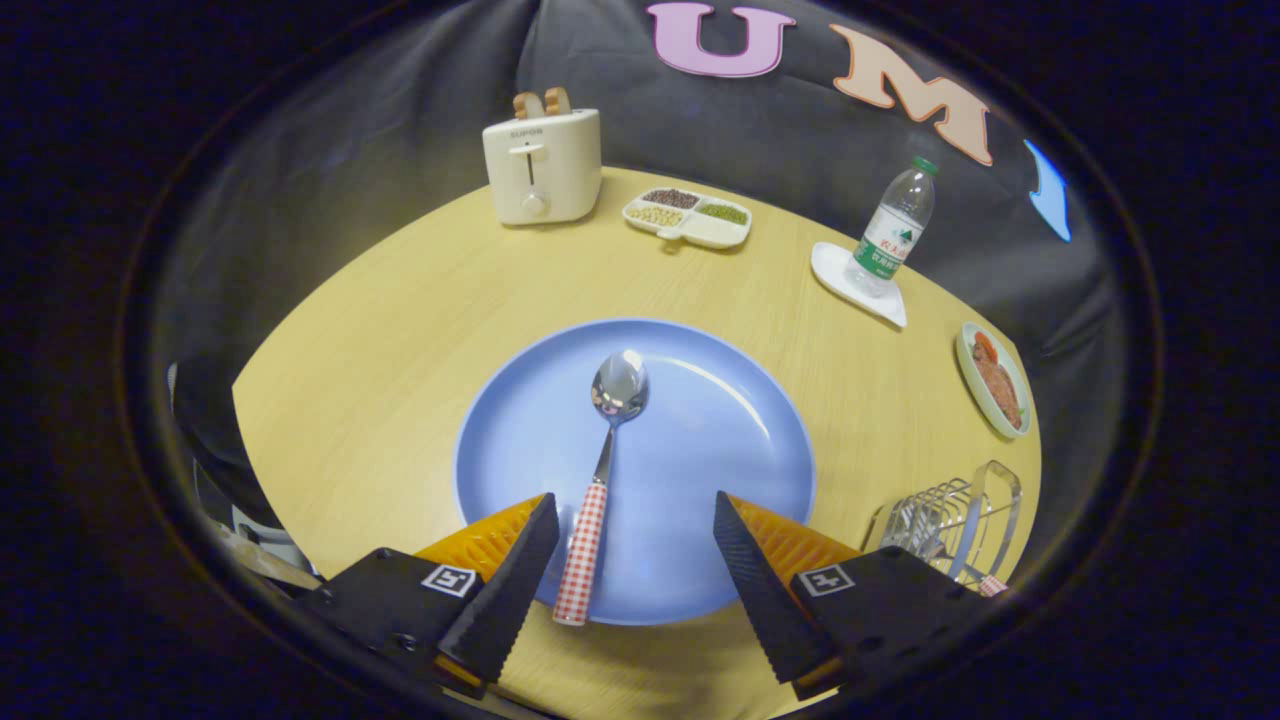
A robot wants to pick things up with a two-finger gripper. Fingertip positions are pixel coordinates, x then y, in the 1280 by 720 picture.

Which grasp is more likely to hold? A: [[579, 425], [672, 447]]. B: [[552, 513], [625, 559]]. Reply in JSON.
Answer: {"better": "B", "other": "slips"}

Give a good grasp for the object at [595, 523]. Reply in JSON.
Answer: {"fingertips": [[564, 504], [625, 515]]}

